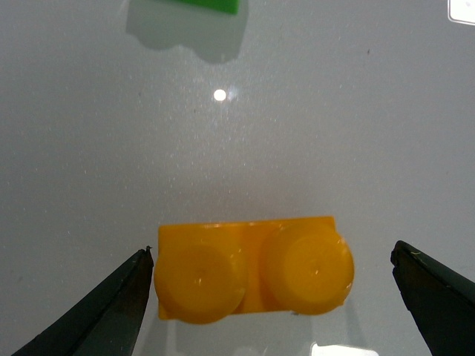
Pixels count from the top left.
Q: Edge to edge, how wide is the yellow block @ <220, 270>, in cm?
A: 2.7 centimeters
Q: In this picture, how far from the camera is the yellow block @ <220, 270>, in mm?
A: 79 millimeters
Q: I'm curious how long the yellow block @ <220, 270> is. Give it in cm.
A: 5.5 centimeters
